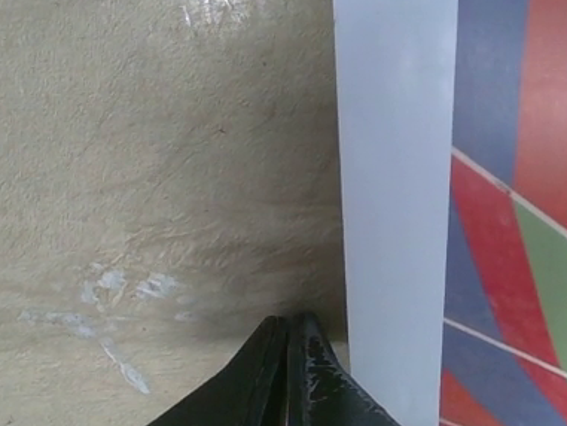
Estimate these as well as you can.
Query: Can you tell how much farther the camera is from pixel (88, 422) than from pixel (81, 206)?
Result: about 0.9 in
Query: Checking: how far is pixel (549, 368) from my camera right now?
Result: about 5.7 in
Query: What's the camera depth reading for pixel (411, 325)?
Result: about 5.6 in
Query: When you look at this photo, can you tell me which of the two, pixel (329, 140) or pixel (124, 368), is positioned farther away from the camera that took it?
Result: pixel (124, 368)
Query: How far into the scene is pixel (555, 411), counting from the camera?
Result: about 5.9 in
